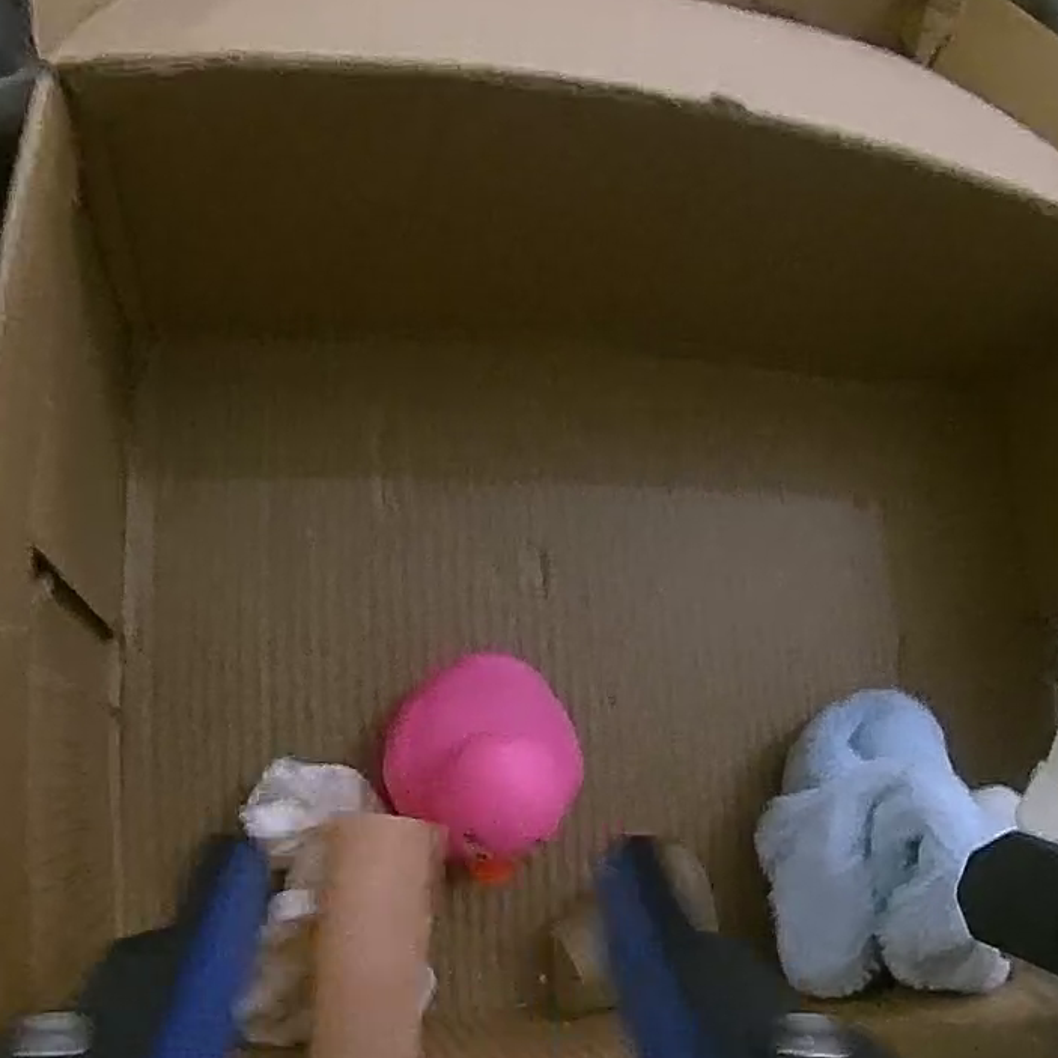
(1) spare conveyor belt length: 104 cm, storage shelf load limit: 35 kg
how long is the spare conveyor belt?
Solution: The spare conveyor belt is 104 cm long.
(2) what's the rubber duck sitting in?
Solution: The rubber duck is in a cardboard box.
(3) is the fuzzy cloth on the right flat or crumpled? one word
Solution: Crumpled
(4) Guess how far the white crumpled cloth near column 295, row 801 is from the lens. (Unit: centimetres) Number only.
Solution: 19.1
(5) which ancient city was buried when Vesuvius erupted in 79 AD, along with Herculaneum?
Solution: Pompeii was buried in that eruption.
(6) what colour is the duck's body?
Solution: Bright pink
